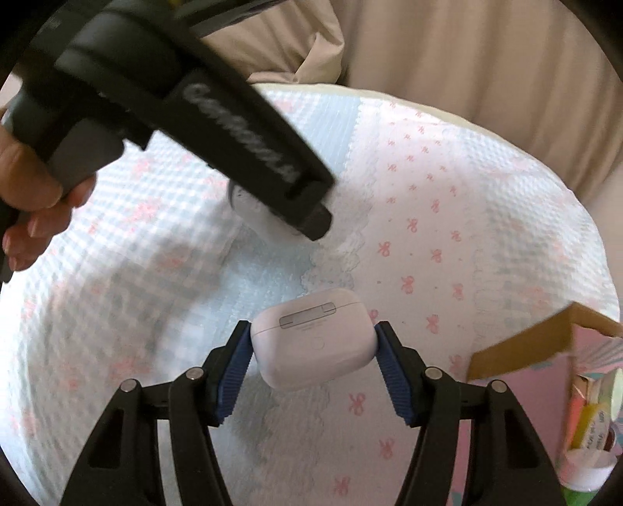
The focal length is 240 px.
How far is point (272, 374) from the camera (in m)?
0.096
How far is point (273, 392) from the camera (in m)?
0.138
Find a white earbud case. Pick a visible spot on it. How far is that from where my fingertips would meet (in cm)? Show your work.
Where the fingertips would meet: pixel (315, 331), depth ≈ 12.9 cm
White earbud case: pixel (315, 343), depth ≈ 10.0 cm
Ahead = object depth − fingertip depth = 10.0 − 12.9 = -2.9 cm
Right of the fingertips ≈ 0.0 cm
Down from the fingertips ≈ -0.3 cm
Total distance = √(ahead² + right² + down²) = √((-2.9)² + 0.0² + (-0.3)²) = 2.9 cm
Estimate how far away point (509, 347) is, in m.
0.102
